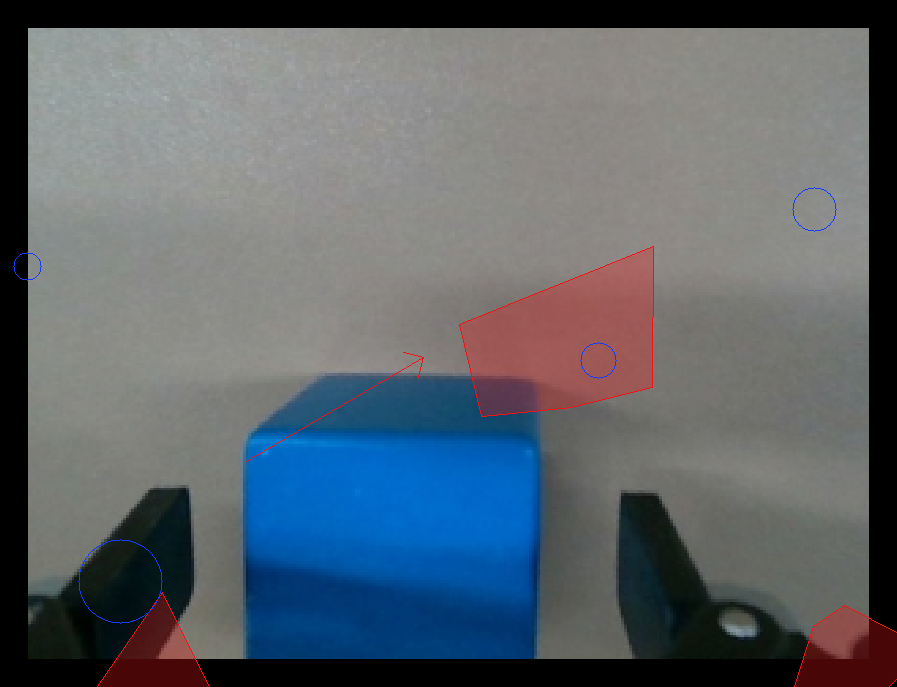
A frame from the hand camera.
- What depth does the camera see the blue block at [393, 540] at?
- 138mm
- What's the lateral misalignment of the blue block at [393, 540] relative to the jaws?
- 2mm to the left
